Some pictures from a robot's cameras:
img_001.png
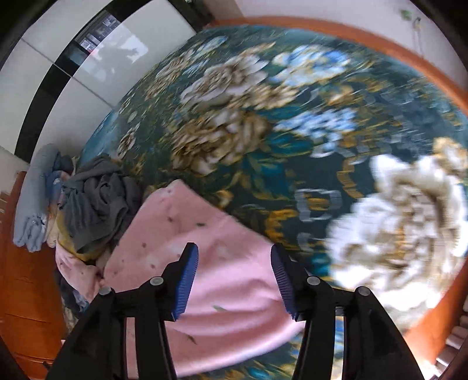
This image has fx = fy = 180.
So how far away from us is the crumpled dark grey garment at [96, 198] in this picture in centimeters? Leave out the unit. 36
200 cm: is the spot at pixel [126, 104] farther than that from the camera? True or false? False.
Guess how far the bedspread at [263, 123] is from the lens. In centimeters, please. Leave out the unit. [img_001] 30
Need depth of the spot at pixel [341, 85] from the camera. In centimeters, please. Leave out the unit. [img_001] 24
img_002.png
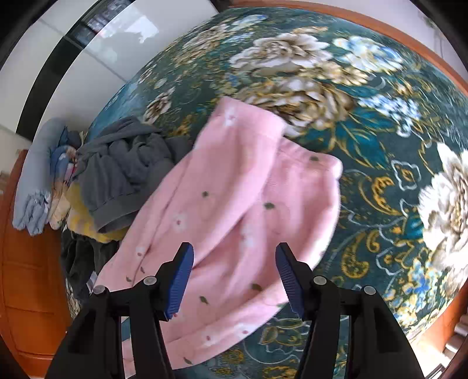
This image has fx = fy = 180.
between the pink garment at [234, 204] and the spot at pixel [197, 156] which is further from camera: spot at pixel [197, 156]
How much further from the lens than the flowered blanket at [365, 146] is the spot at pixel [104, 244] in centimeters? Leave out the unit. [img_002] 16
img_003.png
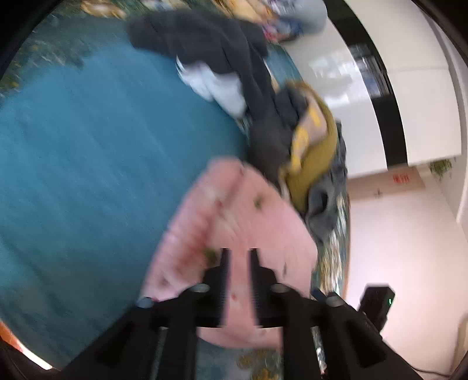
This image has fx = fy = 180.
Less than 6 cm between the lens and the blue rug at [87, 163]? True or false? False.
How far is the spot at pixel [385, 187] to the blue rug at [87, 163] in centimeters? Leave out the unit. 313
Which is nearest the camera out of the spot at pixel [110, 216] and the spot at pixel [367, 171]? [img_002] spot at pixel [367, 171]
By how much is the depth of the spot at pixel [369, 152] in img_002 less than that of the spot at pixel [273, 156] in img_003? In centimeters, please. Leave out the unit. 11
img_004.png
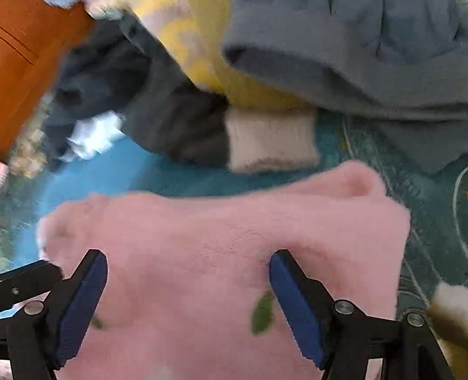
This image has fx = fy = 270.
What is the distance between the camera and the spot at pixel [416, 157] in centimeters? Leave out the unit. 17
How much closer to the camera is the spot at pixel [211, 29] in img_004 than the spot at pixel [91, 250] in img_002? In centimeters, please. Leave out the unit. 20
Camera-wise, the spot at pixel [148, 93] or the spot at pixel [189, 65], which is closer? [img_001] spot at pixel [189, 65]
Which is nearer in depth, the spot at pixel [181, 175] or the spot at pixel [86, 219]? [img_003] spot at pixel [86, 219]
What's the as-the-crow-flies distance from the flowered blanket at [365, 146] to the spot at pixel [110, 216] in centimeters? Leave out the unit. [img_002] 46
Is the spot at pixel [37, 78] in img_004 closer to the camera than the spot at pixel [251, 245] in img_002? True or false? False.
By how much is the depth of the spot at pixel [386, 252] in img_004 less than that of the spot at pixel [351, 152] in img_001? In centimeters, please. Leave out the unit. 9
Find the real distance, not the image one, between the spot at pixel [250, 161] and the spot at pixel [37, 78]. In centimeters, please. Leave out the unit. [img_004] 95
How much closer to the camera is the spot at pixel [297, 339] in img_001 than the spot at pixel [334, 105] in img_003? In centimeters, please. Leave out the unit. 112
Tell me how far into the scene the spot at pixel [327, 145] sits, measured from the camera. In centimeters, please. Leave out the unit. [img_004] 22
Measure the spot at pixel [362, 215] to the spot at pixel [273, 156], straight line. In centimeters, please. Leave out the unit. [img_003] 253
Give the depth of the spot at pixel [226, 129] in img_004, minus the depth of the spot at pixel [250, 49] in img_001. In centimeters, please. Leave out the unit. -17
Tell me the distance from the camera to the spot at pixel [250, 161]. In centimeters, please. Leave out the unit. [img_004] 22
